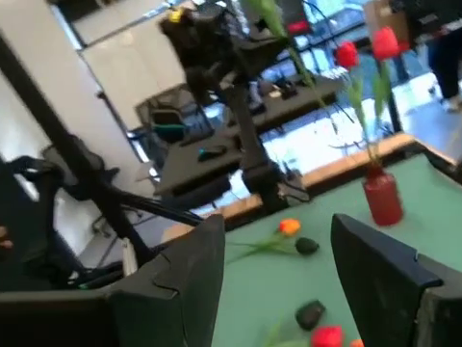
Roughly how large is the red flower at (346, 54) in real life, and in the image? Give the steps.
Real size ≈ 4.3 cm
Edges: (341, 44), (352, 66)
Size in the image = sqrt((352 - 341)^2 + (66 - 44)^2) = 25 px
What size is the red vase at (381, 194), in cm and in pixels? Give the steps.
Real size ≈ 11.4 cm
Edges: (375, 166), (389, 224)
Size in the image = sqrt((389 - 375)^2 + (224 - 166)^2) = 60 px
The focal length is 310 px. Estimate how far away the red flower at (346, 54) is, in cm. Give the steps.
Depth = focal length * real size / size in the image = 310 * 4.3 / 25 = 53.3 cm
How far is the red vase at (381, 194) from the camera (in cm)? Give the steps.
Depth = focal length * real size / size in the image = 310 * 11.4 / 60 = 58.9 cm
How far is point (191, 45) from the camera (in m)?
0.492
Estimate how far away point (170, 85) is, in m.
3.199
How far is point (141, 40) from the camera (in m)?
3.044
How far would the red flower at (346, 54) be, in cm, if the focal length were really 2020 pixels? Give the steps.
Depth = focal length * real size / size in the image = 2020 * 4.3 / 25 = 347.4 cm
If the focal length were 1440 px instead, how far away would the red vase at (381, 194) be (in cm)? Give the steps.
Depth = focal length * real size / size in the image = 1440 * 11.4 / 60 = 273.6 cm
